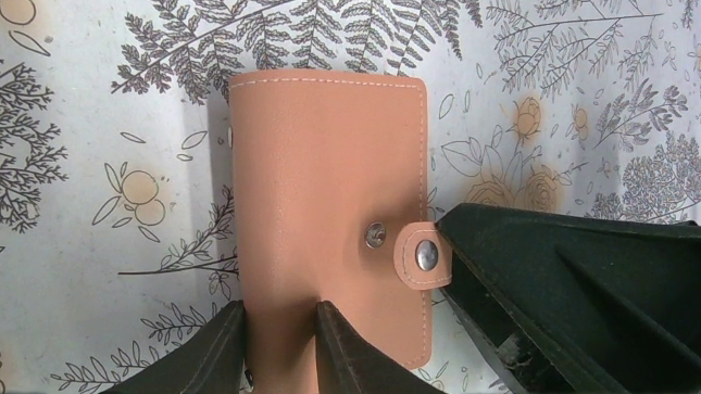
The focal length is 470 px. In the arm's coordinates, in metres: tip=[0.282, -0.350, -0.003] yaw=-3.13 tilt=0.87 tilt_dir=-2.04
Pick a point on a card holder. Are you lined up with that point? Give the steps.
Card holder: pixel (329, 127)
Where the gripper would land if lowered straight down: (278, 309)
Gap right in the picture ≈ 0.012 m
Gap up in the picture ≈ 0.057 m
Picture right, in the arm's axes = (cos(yaw), sin(yaw)) = (cos(-3.13), sin(-3.13)) = (-1.000, -0.012)
Picture up, in the arm's axes = (-sin(yaw), cos(yaw)) = (0.012, -1.000)
Move = gap right × picture right + gap up × picture up = 0.012 × (-1.000, -0.012) + 0.057 × (0.012, -1.000) = (-0.011, -0.057) m
New position = tip + move = (0.282, -0.350) + (-0.011, -0.057) = (0.271, -0.407) m
Length of the move = √((-0.011)² + (-0.057)²) = 0.058 m
Lined up (within 0.02 m)? 0.058 ≥ 0.02, so no
